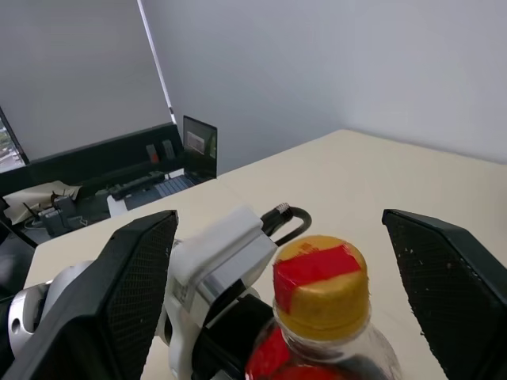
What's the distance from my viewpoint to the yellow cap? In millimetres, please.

89

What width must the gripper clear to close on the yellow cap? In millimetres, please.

27

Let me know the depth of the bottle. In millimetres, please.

90

